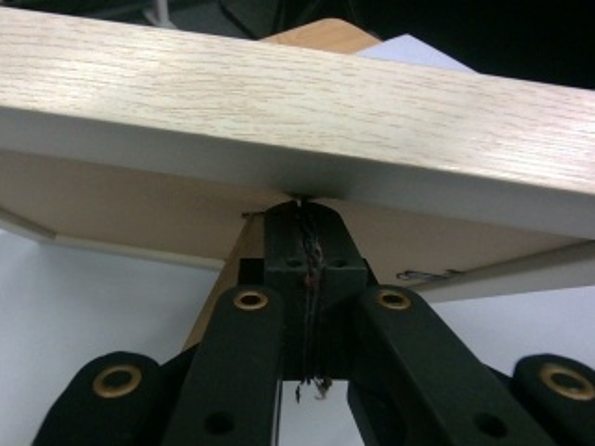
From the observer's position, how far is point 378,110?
9.3cm

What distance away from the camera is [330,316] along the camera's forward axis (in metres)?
0.081

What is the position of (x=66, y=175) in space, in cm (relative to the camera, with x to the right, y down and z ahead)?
(-8.6, -1.8, 14.3)

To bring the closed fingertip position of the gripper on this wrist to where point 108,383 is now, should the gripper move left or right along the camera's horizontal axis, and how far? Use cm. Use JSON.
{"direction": "left", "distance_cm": 2.7}

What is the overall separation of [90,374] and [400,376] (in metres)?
0.045

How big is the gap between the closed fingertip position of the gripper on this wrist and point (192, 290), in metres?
0.148

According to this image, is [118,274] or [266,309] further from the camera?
[118,274]

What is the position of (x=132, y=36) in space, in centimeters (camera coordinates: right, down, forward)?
(-3.4, -3.9, 8.0)

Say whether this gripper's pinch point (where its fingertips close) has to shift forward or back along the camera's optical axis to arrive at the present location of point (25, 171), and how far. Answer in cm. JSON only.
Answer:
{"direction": "forward", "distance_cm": 3.0}

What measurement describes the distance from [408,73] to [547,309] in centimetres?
23.7

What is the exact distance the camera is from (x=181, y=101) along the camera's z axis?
0.247ft

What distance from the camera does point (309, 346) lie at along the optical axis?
8.2cm

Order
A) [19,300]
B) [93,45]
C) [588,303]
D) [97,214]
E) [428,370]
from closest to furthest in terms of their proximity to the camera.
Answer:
[428,370], [93,45], [97,214], [19,300], [588,303]

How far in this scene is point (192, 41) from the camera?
0.082 metres

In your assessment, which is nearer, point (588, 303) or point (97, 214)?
point (97, 214)

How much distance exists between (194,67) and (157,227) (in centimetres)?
13.3

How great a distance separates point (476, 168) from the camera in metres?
0.088

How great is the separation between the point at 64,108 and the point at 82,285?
0.618 feet

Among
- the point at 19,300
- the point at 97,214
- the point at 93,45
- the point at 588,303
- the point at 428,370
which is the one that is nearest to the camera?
the point at 428,370

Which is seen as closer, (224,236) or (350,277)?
(350,277)

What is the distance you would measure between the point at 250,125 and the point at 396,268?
0.144 metres

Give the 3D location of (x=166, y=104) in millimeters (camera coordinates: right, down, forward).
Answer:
(-25, -23, 75)

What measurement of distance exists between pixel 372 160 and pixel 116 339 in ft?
0.628

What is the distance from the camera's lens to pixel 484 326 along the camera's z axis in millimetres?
258

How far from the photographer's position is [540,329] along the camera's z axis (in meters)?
0.263

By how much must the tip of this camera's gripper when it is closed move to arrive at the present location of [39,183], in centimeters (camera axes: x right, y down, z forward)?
(-10.4, -2.4, 4.1)

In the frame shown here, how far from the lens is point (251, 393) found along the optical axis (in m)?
0.052
